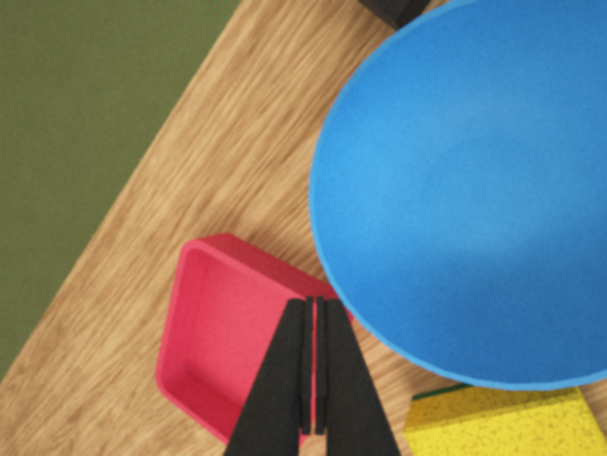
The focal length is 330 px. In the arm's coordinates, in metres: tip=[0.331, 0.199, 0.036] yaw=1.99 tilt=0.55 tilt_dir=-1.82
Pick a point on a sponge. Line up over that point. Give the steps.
Sponge: at (502, 423)
Where the gripper would land: (395, 244)
Error right in the picture ≈ 0.065 m
Error up in the picture ≈ -0.082 m
Picture right, in the arm's axes = (cos(yaw), sin(yaw)) = (cos(1.99), sin(1.99)) = (-0.407, 0.913)
Picture up, in the arm's axes = (-sin(yaw), cos(yaw)) = (-0.913, -0.407)
Move = error right · picture right + error up · picture up = 0.065 · (-0.407, 0.913) + (-0.082) · (-0.913, -0.407) = (0.048, 0.093) m
Goal = tip + move = (0.331, 0.199) + (0.048, 0.093) = (0.379, 0.292) m
Distance to move = √(0.048² + 0.093²) = 0.105 m
Lined up to begin with (within 0.02 m)? 0.105 ≥ 0.02, so no
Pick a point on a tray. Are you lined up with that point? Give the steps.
Tray: at (225, 326)
Where the gripper would land: (395, 244)
Error right in the picture ≈ -0.142 m
Error up in the picture ≈ -0.088 m
Picture right, in the arm's axes = (cos(yaw), sin(yaw)) = (cos(1.99), sin(1.99)) = (-0.407, 0.913)
Picture up, in the arm's axes = (-sin(yaw), cos(yaw)) = (-0.913, -0.407)
Move = error right · picture right + error up · picture up = -0.142 · (-0.407, 0.913) + (-0.088) · (-0.913, -0.407) = (0.138, -0.094) m
Goal = tip + move = (0.331, 0.199) + (0.138, -0.094) = (0.469, 0.105) m
Distance to move = √(0.138² + (-0.094)²) = 0.167 m
Lined up (within 0.02 m)? 0.167 ≥ 0.02, so no
